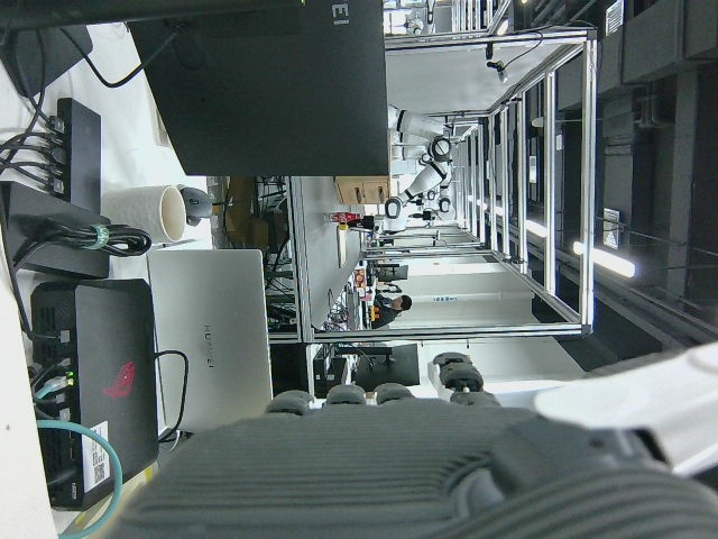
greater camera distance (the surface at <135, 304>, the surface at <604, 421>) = The surface at <135, 304>.
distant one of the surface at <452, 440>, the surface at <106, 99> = The surface at <106, 99>.
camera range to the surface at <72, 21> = 53 cm.
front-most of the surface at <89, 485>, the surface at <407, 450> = The surface at <407, 450>.
